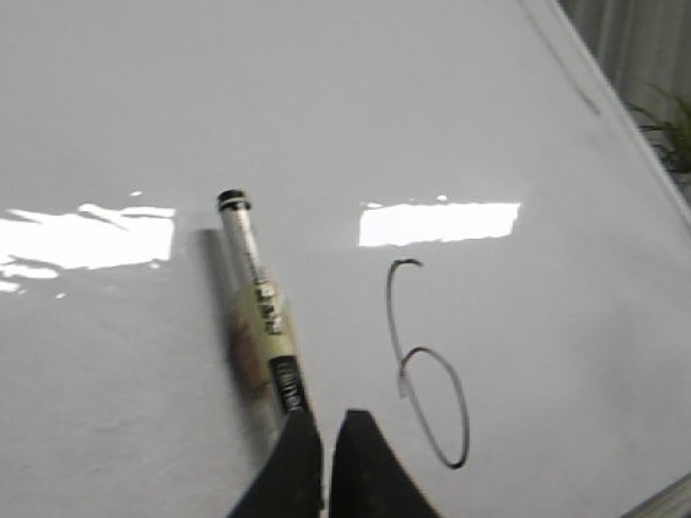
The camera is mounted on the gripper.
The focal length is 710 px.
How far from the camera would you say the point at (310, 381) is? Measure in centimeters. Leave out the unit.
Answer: 31.9
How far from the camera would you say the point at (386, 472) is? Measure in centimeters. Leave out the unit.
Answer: 9.2
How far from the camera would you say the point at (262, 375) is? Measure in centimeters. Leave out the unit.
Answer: 28.6
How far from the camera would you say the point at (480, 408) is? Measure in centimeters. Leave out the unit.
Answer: 37.8
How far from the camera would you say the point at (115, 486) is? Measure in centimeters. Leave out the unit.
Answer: 24.4
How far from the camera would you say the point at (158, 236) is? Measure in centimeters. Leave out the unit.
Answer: 30.5
